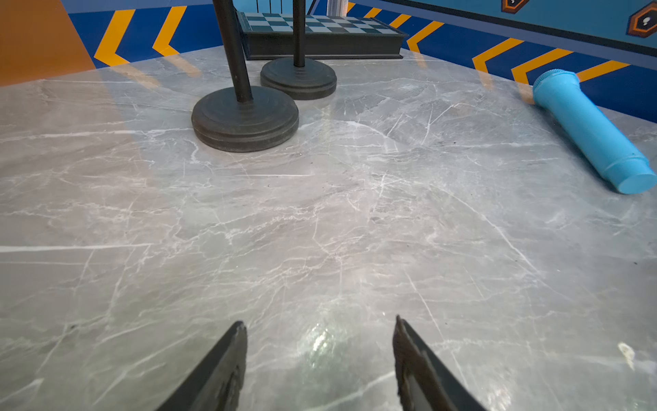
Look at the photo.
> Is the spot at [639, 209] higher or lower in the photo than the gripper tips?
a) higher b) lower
a
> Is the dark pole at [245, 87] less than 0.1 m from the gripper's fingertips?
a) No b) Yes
a
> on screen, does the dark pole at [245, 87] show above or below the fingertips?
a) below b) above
b
